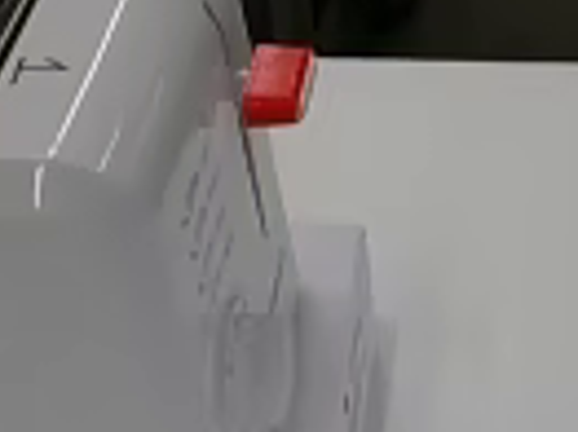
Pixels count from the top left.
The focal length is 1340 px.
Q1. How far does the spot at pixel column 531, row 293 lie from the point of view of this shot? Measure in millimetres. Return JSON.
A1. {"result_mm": 633}

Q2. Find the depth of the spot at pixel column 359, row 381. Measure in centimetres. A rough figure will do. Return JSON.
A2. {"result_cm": 58}

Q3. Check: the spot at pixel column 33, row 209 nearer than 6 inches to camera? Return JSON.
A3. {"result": false}

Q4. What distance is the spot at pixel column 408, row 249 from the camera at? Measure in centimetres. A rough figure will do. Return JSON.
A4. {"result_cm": 67}

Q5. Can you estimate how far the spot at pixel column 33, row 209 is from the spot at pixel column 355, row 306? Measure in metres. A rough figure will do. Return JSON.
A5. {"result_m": 0.24}

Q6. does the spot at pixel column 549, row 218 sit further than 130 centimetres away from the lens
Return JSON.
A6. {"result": false}

